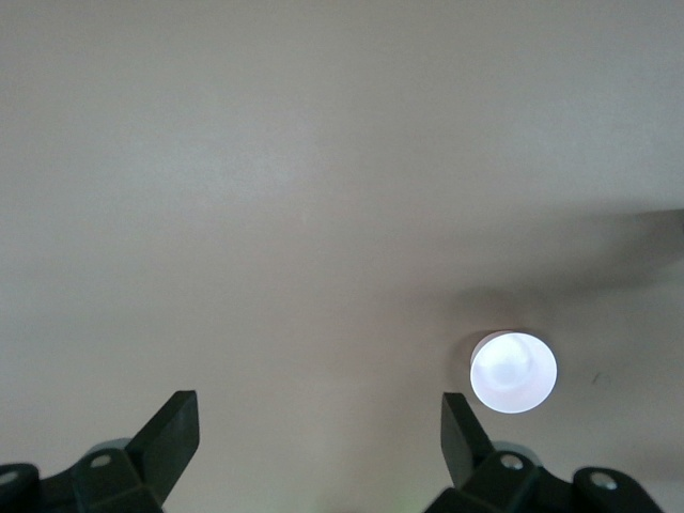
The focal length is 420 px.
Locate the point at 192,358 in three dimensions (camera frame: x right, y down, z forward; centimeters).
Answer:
(-23.2, 14.9, 62.9)

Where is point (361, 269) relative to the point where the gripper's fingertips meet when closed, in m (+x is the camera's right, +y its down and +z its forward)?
(0.034, -0.050, 0.430)

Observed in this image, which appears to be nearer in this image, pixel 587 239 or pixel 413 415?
pixel 587 239

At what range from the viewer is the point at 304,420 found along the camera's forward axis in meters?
0.64

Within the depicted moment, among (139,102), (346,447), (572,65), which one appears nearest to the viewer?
(572,65)

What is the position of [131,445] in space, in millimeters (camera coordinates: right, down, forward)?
(-60, 52, 115)

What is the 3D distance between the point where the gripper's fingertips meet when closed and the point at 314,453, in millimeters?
535

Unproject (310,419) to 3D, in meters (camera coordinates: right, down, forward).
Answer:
(-0.054, 0.243, 0.634)

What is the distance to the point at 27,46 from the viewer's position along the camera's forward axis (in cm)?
57.2

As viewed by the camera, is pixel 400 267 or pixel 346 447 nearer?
pixel 400 267

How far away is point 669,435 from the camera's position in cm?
60.7

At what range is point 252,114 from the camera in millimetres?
570

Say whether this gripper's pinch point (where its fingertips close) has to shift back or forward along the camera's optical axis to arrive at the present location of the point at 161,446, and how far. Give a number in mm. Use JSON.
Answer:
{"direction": "back", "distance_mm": 43}

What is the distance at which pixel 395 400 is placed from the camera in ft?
2.04

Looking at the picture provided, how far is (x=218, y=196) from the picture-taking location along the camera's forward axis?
1.934 ft

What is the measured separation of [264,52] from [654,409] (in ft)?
2.48

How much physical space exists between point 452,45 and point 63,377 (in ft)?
2.48

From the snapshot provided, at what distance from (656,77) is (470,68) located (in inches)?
9.41

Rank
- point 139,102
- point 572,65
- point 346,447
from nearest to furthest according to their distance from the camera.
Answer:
1. point 572,65
2. point 139,102
3. point 346,447

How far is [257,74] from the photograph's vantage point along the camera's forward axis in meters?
0.56

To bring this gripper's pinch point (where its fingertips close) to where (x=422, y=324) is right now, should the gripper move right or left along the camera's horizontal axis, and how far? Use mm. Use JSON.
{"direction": "right", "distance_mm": 123}

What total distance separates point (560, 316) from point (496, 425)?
18.9 centimetres

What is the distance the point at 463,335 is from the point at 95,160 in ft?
1.93

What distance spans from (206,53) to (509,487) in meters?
0.62

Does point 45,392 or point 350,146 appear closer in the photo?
point 350,146

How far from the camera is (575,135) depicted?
1.807ft

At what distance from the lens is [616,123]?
545mm
